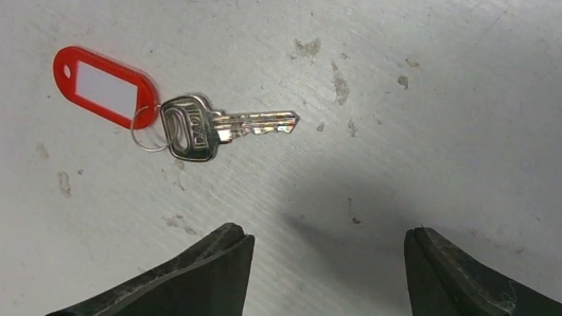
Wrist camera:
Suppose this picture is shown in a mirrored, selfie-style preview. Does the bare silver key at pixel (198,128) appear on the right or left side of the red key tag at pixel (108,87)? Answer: left
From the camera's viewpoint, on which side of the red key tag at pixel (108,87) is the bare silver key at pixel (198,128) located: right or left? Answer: right
